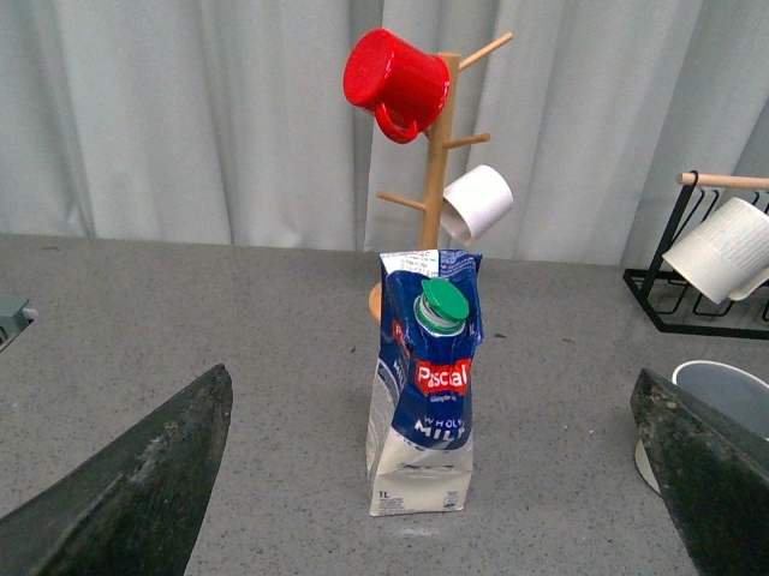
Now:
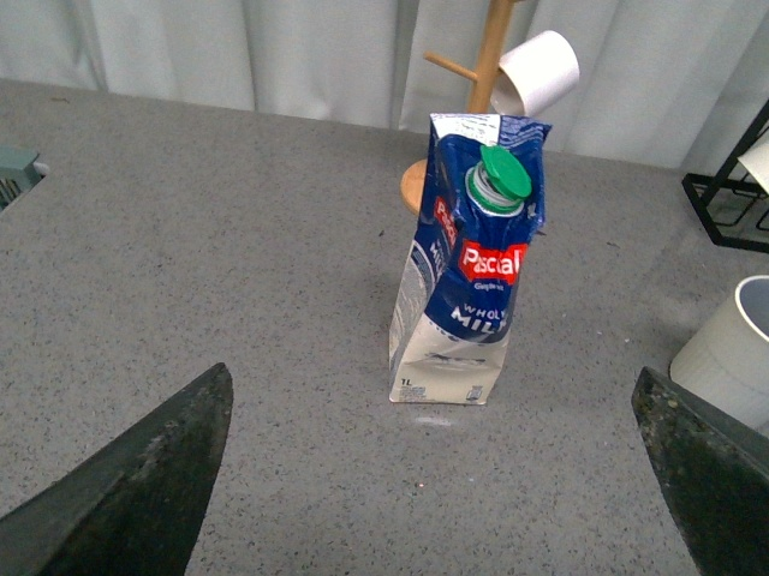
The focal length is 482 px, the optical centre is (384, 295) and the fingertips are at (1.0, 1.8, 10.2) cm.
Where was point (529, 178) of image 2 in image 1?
[466, 301]
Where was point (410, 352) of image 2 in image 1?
[383, 464]
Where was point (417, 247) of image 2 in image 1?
[382, 365]
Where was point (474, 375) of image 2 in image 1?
[446, 481]
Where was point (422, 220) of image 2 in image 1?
[385, 339]
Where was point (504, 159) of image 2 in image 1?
[443, 287]
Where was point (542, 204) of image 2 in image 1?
[479, 323]
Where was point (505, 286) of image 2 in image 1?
[457, 396]
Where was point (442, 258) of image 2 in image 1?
[403, 374]
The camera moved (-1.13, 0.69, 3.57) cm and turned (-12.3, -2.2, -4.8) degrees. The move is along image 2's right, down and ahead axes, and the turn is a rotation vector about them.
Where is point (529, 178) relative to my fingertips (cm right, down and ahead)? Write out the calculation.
Match in image 1: (466, 301)
Lens distortion: small
Corrected for the turn = (466, 301) rotated by (12.3, 2.2, 4.8) degrees = (491, 204)
Shift in x = 491 − 529 = -38 px
Pixels from centre = 491 − 384 = 107 px
Depth = (focal length × move right − pixels from centre × move ahead) ÷ shift = (482 × (-1.13) − 107 × 3.57) ÷ (-38) = (-544.66 − 381.99) ÷ (-38) = -926.65 ÷ (-38) = 24.4 cm
Right of the camera = (x − centre x) × depth ÷ focal length = (529 − 384) × 24.4 ÷ 482 = 7.3 cm
Down from the camera = (y − centre y) × depth ÷ focal length = (178 − 295) × 24.4 ÷ 482 = -5.9 cm
From the fingertips = (right, down, depth) − fingertips = (7.3, -5.9, 24.4) − (1.0, 1.8, 10.2) = (6.3, -7.7, 14.2) cm
Between the fingers? no
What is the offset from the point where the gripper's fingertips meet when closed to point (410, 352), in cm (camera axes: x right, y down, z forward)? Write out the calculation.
Match in image 1: (383, 464)
Lens distortion: small
Corrected for the turn = (383, 464) rotated by (12.3, 2.2, 4.8) degrees = (392, 355)
Shift in x = 392 − 410 = -18 px
Pixels from centre = 392 − 384 = 8 px
Depth = (focal length × move right − pixels from centre × move ahead) ÷ shift = (482 × (-1.13) − 8 × 3.57) ÷ (-18) = (-544.66 − 28.56) ÷ (-18) = -573.22 ÷ (-18) = 31.8 cm
Right of the camera = (x − centre x) × depth ÷ focal length = (410 − 384) × 31.8 ÷ 482 = 1.7 cm
Down from the camera = (y − centre y) × depth ÷ focal length = (352 − 295) × 31.8 ÷ 482 = 3.8 cm
From the fingertips = (right, down, depth) − fingertips = (1.7, 3.8, 31.8) − (1.0, 1.8, 10.2) = (0.7, 2.0, 21.6) cm
Between the fingers? no
